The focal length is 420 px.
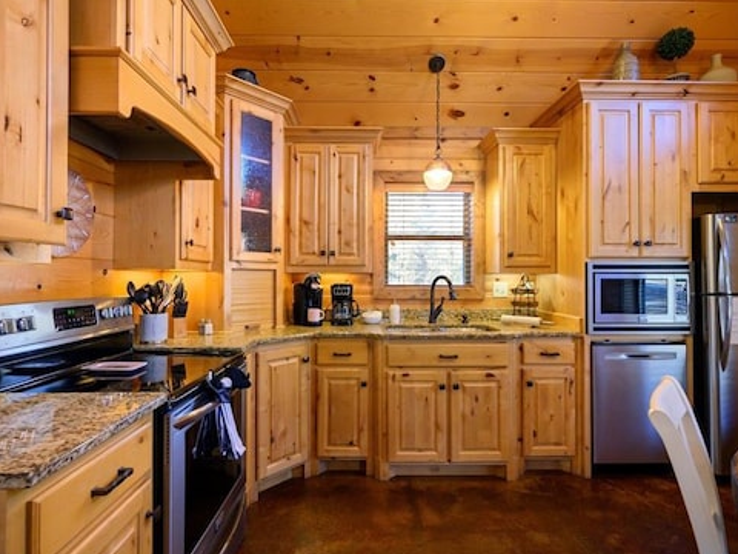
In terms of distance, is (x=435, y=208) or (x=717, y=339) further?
(x=435, y=208)

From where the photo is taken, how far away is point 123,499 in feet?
3.56

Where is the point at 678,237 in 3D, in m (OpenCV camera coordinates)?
(2.00, -0.26, 2.77)

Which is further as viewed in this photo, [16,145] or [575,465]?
[575,465]

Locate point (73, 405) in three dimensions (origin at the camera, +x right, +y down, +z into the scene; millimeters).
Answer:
(-789, 341, 1124)

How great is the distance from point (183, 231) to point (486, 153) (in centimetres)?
243

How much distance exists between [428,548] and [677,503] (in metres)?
1.52

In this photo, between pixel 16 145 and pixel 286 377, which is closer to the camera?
pixel 16 145

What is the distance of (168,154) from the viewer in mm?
2002

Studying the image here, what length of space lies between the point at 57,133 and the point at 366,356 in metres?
1.99

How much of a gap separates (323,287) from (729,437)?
112 inches

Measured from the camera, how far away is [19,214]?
111cm

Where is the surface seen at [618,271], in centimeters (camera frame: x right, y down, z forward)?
(162, -4, 277)

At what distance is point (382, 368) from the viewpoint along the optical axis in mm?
2705

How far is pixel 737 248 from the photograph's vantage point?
103 inches

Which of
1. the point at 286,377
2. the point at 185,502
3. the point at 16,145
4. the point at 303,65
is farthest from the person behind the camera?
the point at 303,65

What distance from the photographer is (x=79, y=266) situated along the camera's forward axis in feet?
6.33

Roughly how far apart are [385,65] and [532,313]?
218 cm

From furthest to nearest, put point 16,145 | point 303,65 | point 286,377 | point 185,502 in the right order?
1. point 303,65
2. point 286,377
3. point 185,502
4. point 16,145

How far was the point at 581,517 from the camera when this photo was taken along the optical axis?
2288 millimetres

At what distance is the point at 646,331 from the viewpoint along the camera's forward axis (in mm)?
2739

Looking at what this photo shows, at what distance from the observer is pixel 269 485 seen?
2574mm

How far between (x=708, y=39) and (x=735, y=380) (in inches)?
92.9
